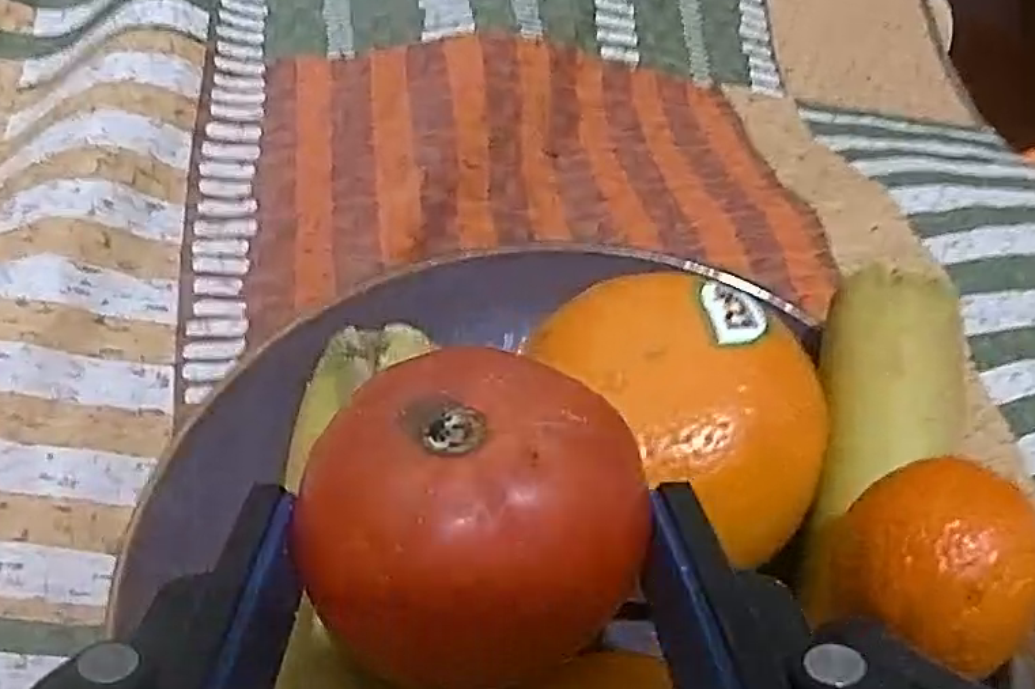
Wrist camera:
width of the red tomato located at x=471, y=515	5 cm
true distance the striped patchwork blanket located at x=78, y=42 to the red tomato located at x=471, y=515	23 cm
